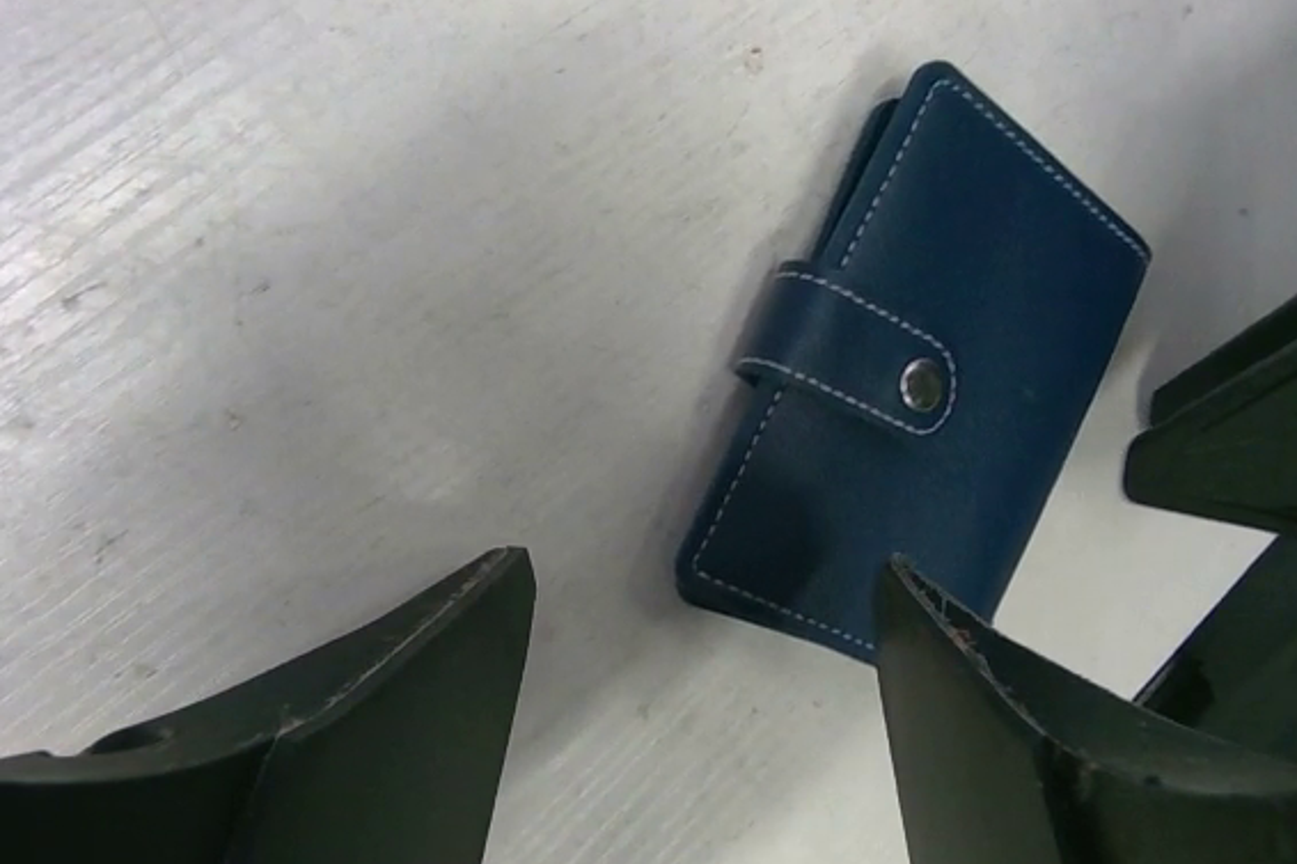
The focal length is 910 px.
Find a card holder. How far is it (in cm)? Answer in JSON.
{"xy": [924, 360], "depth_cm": 16.4}
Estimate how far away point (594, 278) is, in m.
0.154
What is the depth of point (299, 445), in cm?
13.7
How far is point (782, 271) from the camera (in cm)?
15.9
